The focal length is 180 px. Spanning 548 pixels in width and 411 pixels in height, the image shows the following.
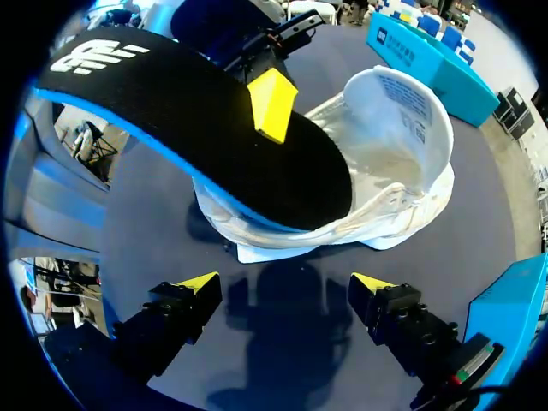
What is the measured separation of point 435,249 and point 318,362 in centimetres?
20.7

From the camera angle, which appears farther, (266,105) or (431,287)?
(431,287)

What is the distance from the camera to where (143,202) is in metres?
0.211

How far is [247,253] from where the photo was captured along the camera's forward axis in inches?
6.76

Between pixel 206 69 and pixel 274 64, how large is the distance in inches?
1.52

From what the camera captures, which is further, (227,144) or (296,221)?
(296,221)

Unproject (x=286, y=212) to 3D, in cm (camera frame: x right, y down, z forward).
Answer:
(0.0, 0.1, 9.3)

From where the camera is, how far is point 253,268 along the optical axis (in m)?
0.184

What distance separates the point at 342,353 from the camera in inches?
5.93

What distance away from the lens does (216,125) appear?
0.070m

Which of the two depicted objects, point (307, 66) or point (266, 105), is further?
point (307, 66)

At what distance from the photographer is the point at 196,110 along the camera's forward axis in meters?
0.062

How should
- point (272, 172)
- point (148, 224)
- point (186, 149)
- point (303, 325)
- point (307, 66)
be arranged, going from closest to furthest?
point (186, 149) → point (272, 172) → point (303, 325) → point (148, 224) → point (307, 66)

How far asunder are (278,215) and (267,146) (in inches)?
1.41

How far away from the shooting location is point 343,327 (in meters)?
0.161

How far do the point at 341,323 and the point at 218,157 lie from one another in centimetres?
19.4

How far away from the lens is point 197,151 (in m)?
0.065

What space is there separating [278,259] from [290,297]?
0.144 ft

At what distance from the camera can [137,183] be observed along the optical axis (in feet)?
0.729

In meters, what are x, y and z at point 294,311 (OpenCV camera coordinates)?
(0.010, 0.106, 0.169)

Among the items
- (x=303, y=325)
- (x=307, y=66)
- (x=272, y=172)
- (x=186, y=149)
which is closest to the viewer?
(x=186, y=149)

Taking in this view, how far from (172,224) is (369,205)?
22.2 centimetres

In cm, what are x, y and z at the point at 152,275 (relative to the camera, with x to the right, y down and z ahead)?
(-17.7, 8.6, 18.1)
